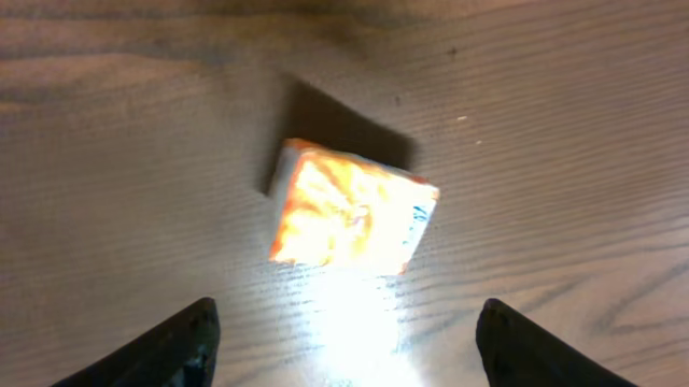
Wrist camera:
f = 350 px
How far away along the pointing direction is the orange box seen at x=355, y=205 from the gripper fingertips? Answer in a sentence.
In the gripper's forward direction, the gap from the tips to the orange box seen at x=355, y=205 measures 3.0 inches.

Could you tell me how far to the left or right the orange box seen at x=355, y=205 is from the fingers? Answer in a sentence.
Lining my fingers up with the orange box seen at x=355, y=205 takes a sideways move of 0.2 inches right.

